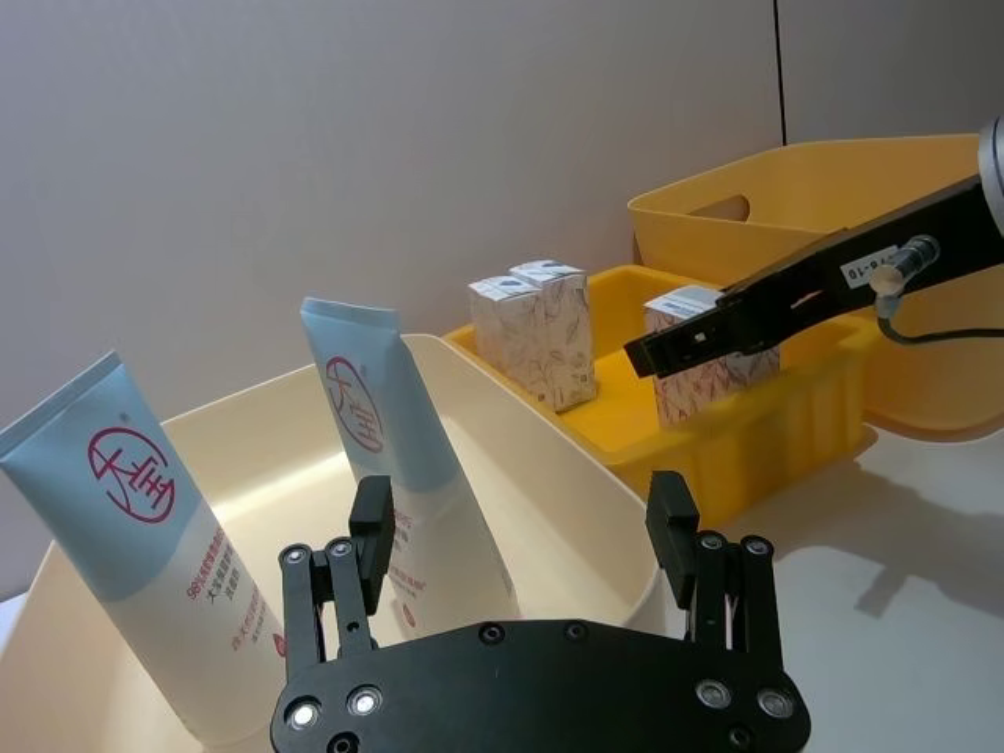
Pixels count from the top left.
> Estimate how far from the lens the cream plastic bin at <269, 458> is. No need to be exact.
Somewhere near 47 centimeters.
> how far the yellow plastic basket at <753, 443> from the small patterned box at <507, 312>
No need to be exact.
Around 18 centimeters.
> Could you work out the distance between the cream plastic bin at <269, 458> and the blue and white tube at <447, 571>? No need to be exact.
Close to 28 centimeters.
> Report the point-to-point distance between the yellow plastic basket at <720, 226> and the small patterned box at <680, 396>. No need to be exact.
Just about 13 centimeters.
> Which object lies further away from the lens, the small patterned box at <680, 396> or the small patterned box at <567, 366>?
The small patterned box at <567, 366>, it's more distant.
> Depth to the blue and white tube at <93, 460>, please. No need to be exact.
About 20 centimeters from the camera.
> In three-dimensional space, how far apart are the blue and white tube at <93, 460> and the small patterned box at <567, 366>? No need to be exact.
I get 31 centimeters.
